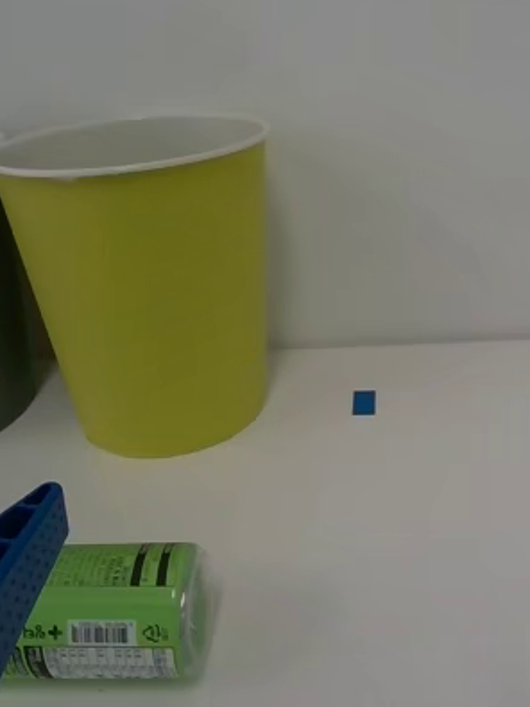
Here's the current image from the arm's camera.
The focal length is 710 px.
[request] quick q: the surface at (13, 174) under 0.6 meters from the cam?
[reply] Yes
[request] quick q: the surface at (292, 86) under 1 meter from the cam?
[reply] Yes
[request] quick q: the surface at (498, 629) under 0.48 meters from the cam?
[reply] Yes
